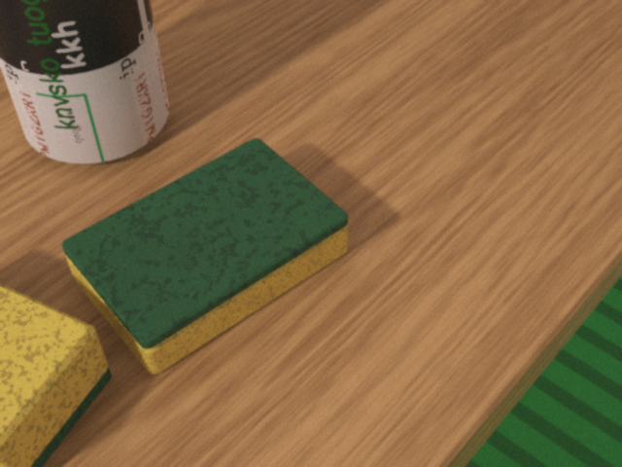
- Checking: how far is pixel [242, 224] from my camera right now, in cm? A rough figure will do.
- 35 centimetres
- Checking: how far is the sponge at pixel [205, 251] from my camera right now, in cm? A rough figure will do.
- 34 centimetres
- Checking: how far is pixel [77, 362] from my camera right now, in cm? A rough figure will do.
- 30 centimetres
